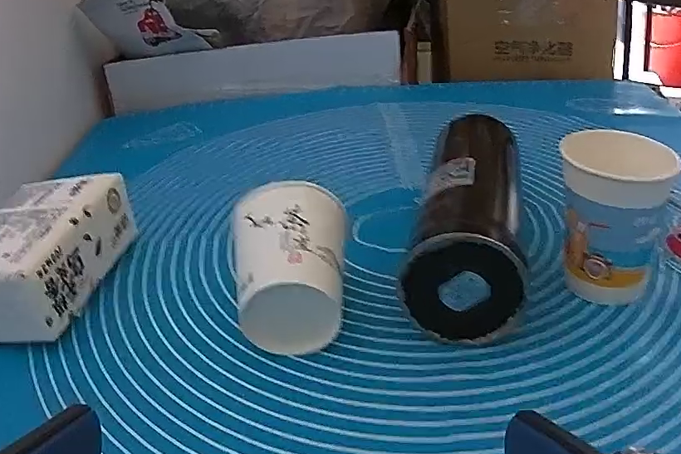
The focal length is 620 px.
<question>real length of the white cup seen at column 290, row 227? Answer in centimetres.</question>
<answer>9.5 cm</answer>
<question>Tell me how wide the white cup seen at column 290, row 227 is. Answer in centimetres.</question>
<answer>5.3 cm</answer>
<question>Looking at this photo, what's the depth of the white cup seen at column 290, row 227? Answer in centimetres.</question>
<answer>32.1 cm</answer>
